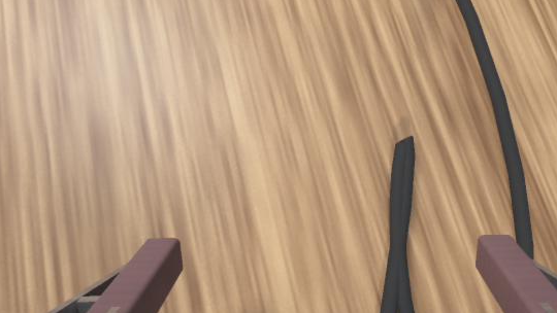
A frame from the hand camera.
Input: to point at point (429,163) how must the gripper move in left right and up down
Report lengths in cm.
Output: 3.8 to the right, 0.2 up
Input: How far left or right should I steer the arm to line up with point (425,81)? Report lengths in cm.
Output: 3.9 to the right
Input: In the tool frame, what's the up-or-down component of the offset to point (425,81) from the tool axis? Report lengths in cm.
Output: 3.0 up
